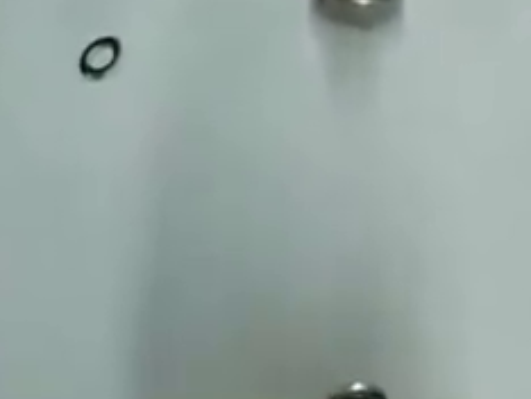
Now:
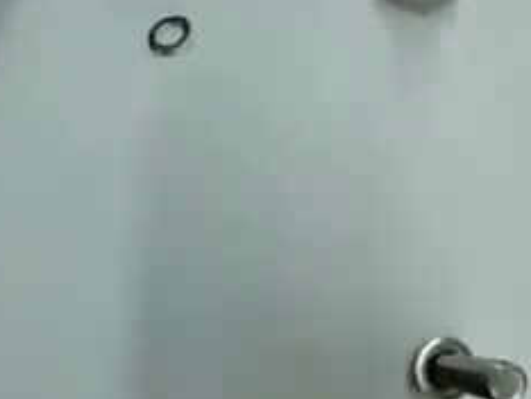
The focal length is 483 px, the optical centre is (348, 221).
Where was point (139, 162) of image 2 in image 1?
[68, 187]
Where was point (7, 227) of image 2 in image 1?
out of view
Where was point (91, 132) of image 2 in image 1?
[27, 155]
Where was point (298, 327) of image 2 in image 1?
[213, 362]
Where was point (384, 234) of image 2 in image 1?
[305, 269]
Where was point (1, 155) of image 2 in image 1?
out of view
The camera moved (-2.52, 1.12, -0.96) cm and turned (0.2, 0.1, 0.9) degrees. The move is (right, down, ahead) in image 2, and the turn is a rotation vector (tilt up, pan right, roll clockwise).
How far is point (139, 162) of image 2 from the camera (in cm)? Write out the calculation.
In image 1: (68, 187)
Lens distortion: too large to triangulate
Estimated depth ~ 15.9 cm
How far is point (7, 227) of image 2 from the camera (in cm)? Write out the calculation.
In image 1: out of view, so can't triangulate
Estimated depth ~ 14.9 cm
